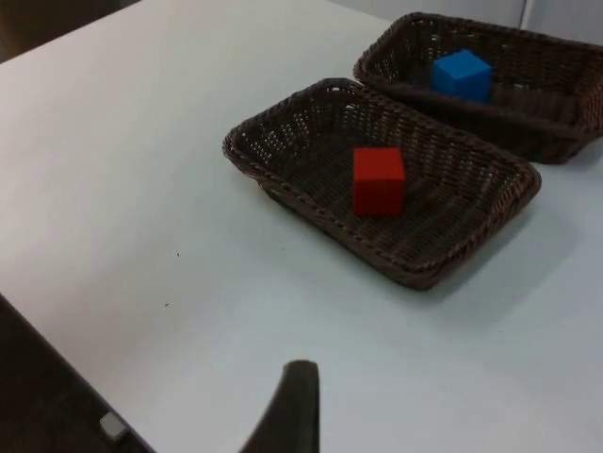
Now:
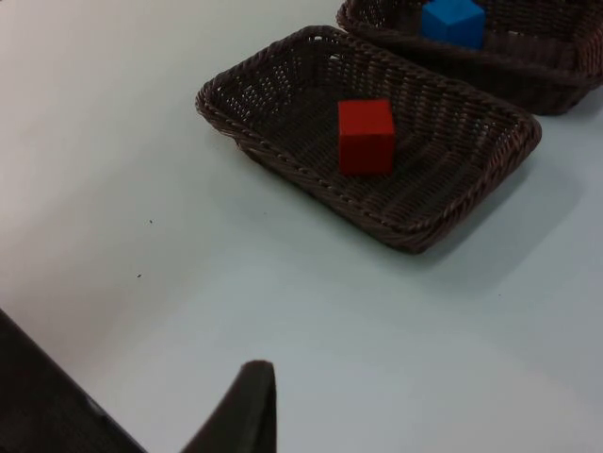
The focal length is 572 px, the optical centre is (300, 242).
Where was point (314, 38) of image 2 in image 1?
[332, 89]
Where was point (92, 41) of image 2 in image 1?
[126, 86]
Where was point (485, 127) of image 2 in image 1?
[489, 175]
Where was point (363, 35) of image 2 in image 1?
[377, 88]
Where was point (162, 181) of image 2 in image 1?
[189, 217]
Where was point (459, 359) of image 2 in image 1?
[462, 390]
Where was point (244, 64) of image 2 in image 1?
[267, 112]
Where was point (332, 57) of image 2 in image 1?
[348, 106]
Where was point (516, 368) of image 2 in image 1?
[516, 400]
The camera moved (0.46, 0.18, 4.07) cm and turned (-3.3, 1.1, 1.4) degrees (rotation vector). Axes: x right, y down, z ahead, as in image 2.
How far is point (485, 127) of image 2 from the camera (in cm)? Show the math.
Same point in image 1: (489, 175)
Lens distortion: small
With the camera's turn undone = (489, 175) rotated by (3.3, -1.1, -1.4) degrees = (476, 137)
Disparity in y = 137 − 127 = 10 px
Pixels from centre = 137 − 242 = -105 px
Depth = (focal length × move down − pixels from centre × move ahead) / disparity = (572 × 0.18 − (-105) × 4.07) / 10 = (102.96 − (-427.35)) / 10 = 530.31 / 10 = 53.0 cm
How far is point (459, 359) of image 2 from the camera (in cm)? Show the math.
Same point in image 1: (462, 390)
Lens distortion: small
With the camera's turn undone = (462, 390) rotated by (3.3, -1.1, -1.4) degrees = (451, 351)
Disparity in x = 451 − 459 = -8 px, too small to triangulate
Depth by eye ≈ 43.2 cm
